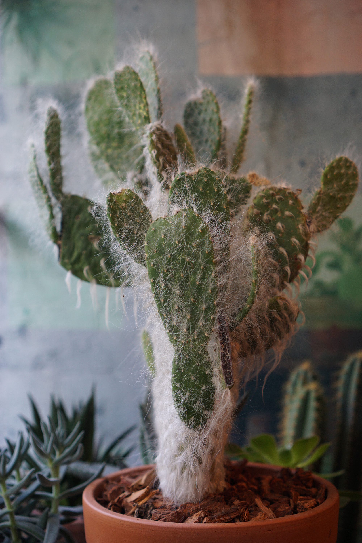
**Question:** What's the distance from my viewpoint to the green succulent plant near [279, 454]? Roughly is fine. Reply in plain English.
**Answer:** From the look of it, the green succulent plant near [279, 454] is 21 inches from the camera.

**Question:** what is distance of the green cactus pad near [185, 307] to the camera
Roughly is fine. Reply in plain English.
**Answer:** Looking through the camera, the green cactus pad near [185, 307] is about 15 inches away.

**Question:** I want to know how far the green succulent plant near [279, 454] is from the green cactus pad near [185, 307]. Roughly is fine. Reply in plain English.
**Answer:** The green succulent plant near [279, 454] and the green cactus pad near [185, 307] sit about 10 inches from each other.

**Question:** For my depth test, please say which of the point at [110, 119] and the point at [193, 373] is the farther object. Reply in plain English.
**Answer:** Between the point at [193, 373] and the point at [110, 119], the one that lies farther from the camera is the point at [110, 119].

